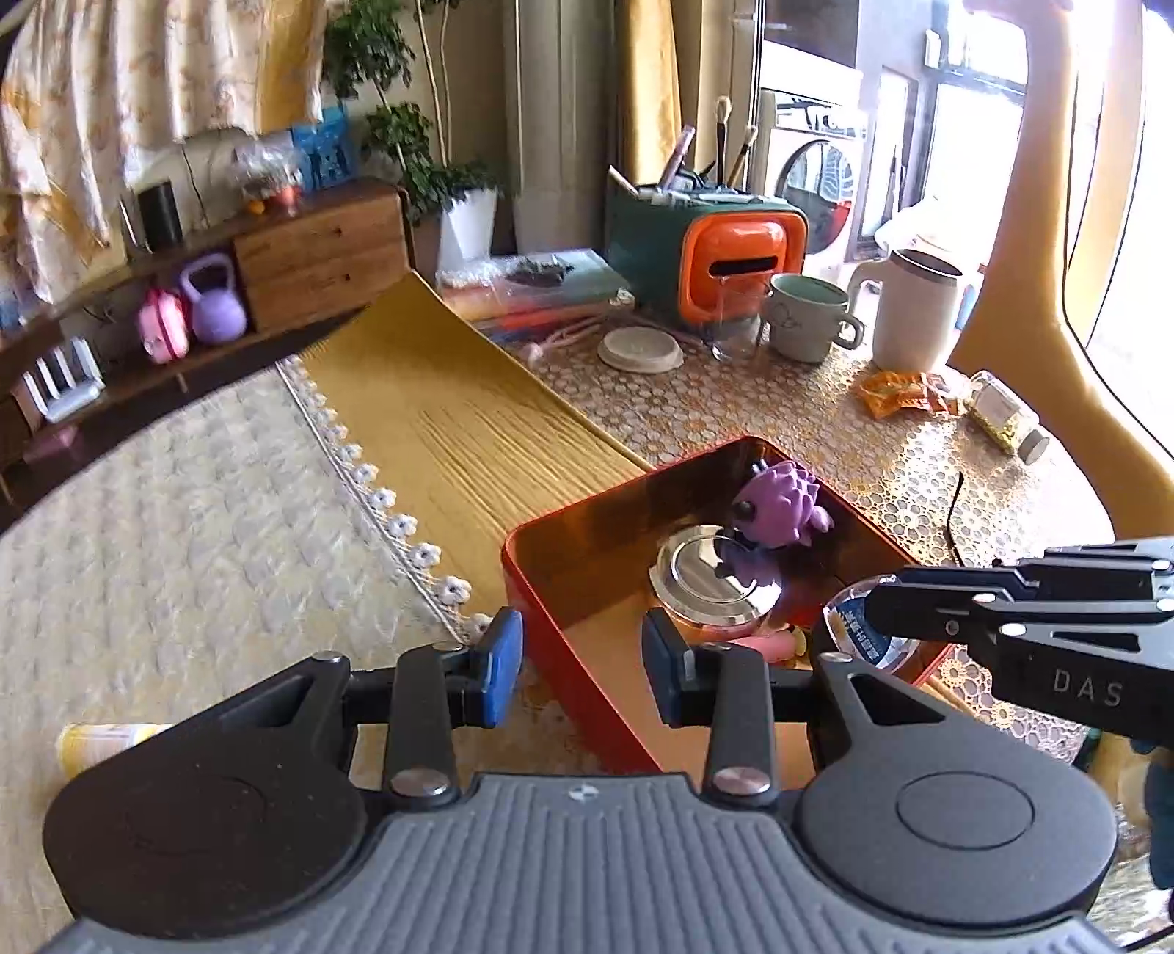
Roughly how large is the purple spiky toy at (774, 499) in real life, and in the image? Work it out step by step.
Real size: about 4.3 cm
Edges: (763, 469), (790, 543)
Size in the image = sqrt((790 - 763)^2 + (543 - 469)^2) = 79 px
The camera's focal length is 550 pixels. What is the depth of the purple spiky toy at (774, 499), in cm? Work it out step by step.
Depth = focal length * real size / size in the image = 550 * 4.3 / 79 = 29.9 cm
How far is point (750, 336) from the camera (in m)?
0.541
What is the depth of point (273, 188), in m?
1.243
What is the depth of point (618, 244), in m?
0.577
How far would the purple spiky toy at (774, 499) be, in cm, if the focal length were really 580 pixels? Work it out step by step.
Depth = focal length * real size / size in the image = 580 * 4.3 / 79 = 31.6 cm
